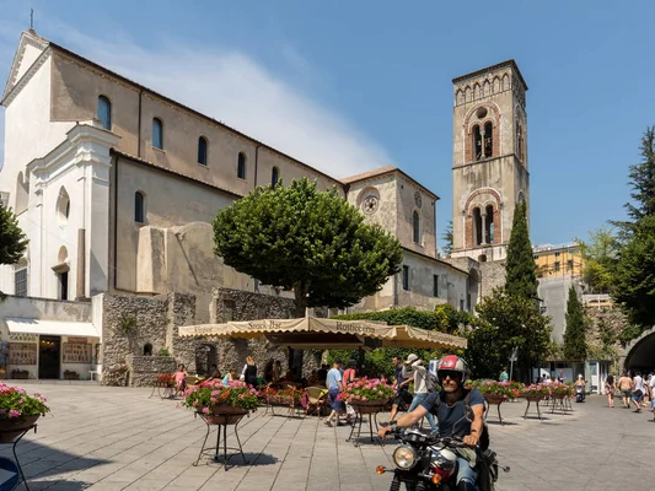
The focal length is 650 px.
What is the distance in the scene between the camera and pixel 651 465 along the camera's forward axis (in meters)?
10.5

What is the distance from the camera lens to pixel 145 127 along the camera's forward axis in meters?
36.1

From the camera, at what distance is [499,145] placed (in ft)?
198

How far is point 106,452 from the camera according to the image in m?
10.0

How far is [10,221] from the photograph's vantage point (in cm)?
3276

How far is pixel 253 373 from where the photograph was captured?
18.3m

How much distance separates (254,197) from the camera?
2876cm

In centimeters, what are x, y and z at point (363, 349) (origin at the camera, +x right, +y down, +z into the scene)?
(111, 322, 2006)

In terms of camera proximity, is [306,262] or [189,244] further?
[189,244]

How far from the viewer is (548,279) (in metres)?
56.6

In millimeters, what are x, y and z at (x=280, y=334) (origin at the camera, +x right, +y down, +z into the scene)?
(-1421, 2715, 19760)

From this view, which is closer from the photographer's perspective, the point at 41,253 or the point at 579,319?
the point at 41,253

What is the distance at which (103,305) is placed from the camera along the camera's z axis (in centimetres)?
2690

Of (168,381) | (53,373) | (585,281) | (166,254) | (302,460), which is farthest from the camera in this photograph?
(585,281)

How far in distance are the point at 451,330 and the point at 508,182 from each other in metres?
27.9

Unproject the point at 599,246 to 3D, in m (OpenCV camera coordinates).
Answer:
(24.64, 0.06, 58.36)

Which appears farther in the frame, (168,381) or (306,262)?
(306,262)

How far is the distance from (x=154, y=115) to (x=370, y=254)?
1637cm

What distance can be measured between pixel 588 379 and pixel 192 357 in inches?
1038

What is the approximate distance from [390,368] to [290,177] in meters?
20.4

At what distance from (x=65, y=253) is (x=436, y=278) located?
94.3 ft

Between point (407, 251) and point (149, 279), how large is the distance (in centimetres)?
2049

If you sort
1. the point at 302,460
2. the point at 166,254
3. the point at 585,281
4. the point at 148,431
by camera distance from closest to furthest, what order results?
the point at 302,460 < the point at 148,431 < the point at 166,254 < the point at 585,281
